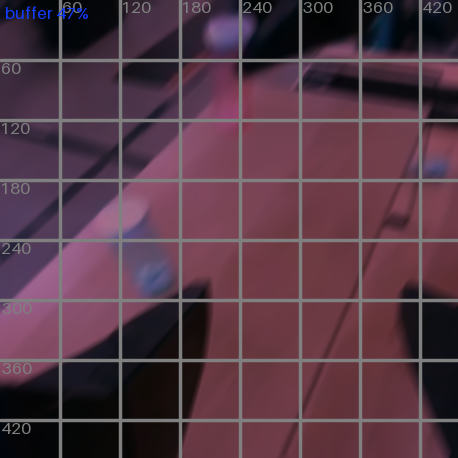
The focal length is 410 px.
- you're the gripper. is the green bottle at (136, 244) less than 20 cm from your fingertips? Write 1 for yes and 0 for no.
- 1
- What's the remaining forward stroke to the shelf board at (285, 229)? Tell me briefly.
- Approx. 16.5 cm.
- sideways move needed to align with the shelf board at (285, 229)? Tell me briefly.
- Estimate: 0.4 cm to the left.
